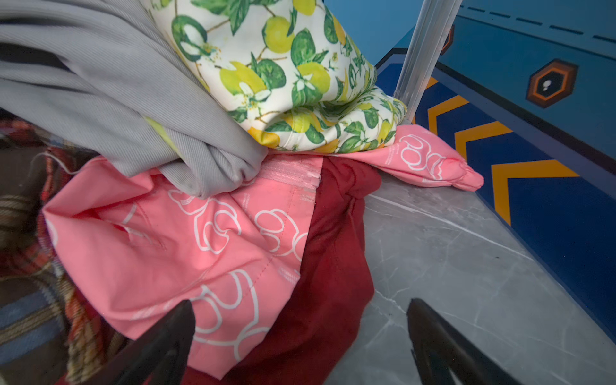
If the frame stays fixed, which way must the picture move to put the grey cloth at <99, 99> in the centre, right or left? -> Right.
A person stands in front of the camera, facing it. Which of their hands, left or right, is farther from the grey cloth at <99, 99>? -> Left.
